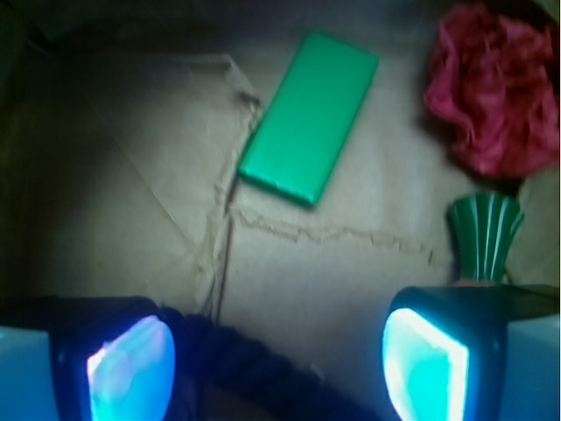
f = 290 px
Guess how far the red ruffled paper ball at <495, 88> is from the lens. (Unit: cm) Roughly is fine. 9 centimeters.
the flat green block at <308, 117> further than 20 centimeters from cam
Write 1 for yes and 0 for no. 0
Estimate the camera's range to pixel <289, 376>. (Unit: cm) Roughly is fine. 9 centimeters.
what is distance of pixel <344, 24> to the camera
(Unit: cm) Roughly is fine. 11 centimeters.
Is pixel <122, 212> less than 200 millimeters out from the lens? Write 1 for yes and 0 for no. 1
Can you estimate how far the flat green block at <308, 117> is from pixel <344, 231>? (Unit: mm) 43 millimeters.
